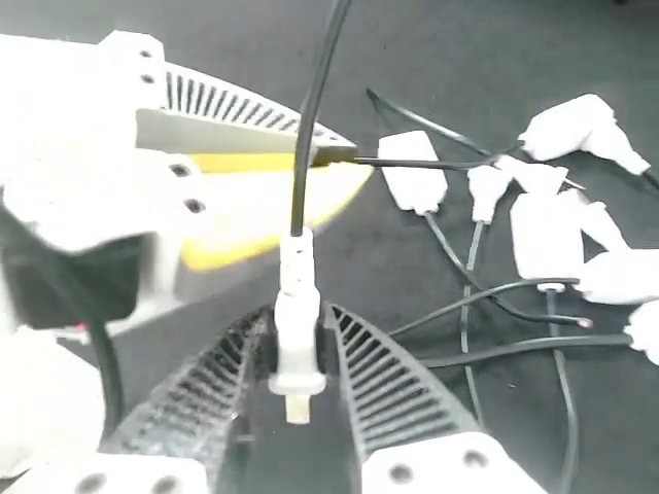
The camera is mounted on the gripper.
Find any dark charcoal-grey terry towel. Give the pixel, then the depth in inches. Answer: not in this picture
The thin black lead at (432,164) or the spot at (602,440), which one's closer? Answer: the spot at (602,440)
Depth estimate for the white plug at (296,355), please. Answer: approx. 4.5 inches
